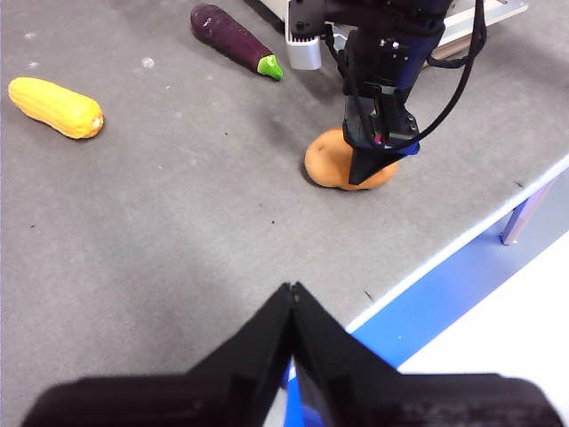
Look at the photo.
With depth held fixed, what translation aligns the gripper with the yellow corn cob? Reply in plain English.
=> Depth aside, aligning with the yellow corn cob needs a move of 235 millimetres left and 20 millimetres up.
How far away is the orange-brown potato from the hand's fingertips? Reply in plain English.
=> The distance from the fingertips to the orange-brown potato is 295 millimetres.
